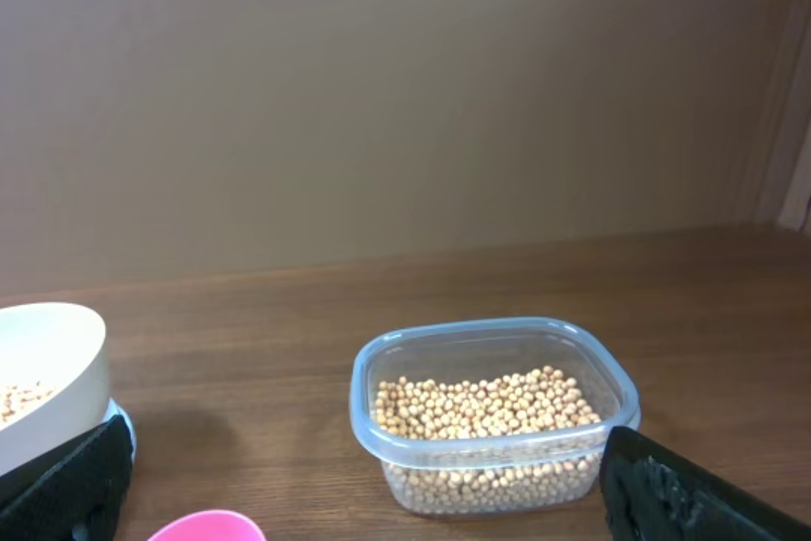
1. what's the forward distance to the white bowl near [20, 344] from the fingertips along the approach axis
236 mm
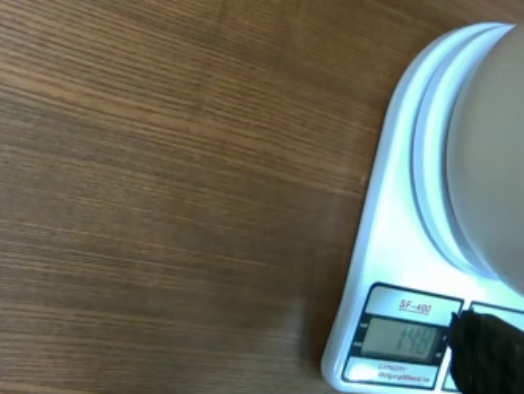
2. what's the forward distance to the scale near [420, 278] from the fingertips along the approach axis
142 mm
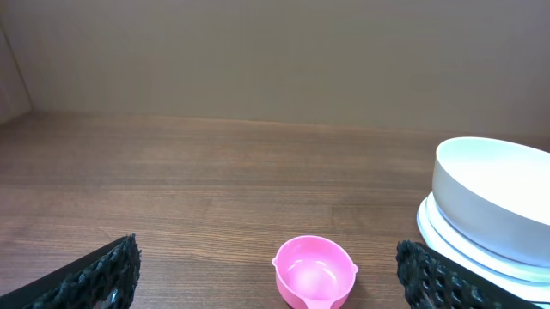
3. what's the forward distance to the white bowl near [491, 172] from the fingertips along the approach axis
241 mm
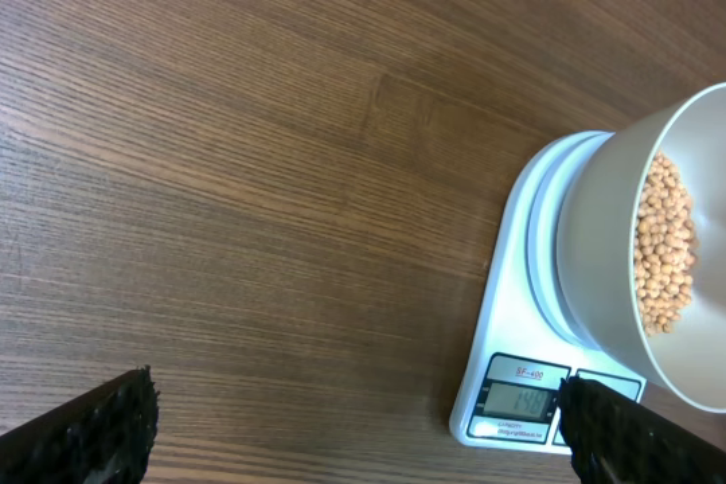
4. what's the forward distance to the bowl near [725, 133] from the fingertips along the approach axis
187 mm
